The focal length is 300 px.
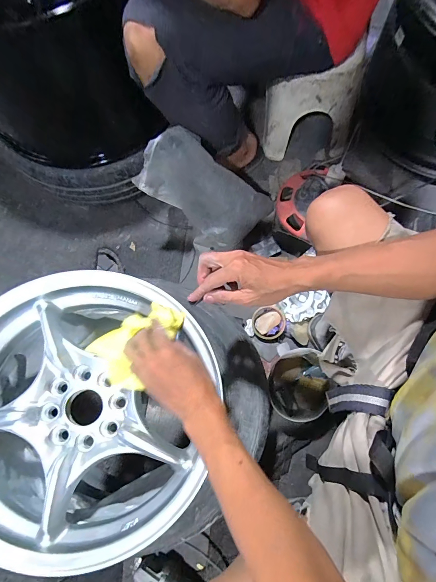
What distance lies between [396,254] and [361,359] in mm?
188

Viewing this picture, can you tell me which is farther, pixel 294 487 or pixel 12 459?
pixel 294 487

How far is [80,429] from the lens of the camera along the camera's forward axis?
1.409ft

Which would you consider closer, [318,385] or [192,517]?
[192,517]

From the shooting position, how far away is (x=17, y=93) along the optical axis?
784mm

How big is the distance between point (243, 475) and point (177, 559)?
0.522 meters

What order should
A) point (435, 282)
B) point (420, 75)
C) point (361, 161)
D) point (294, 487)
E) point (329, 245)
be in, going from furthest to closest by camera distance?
point (361, 161)
point (420, 75)
point (294, 487)
point (329, 245)
point (435, 282)

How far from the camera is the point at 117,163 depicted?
0.848 m

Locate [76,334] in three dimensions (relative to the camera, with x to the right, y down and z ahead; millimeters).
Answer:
(-277, 99, 629)

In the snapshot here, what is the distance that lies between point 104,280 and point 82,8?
1.564 ft

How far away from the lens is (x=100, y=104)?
0.788 meters

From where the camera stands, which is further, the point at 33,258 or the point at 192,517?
the point at 33,258

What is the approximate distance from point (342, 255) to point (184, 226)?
58.9cm

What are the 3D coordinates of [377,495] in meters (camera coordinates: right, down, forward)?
(0.198, 0.254, 0.317)

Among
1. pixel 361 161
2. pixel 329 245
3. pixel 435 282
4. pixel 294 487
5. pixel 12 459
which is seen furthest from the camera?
pixel 361 161

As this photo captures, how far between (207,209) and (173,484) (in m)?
0.604

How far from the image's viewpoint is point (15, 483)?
0.468 meters

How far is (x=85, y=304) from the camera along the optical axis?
1.723 ft

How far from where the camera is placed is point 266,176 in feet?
3.087

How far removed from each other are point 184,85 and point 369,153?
1.890 ft

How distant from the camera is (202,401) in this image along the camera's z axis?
356 mm

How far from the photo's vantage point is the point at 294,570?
218mm

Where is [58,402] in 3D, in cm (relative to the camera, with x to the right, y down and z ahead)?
(-23.6, 17.5, 45.6)
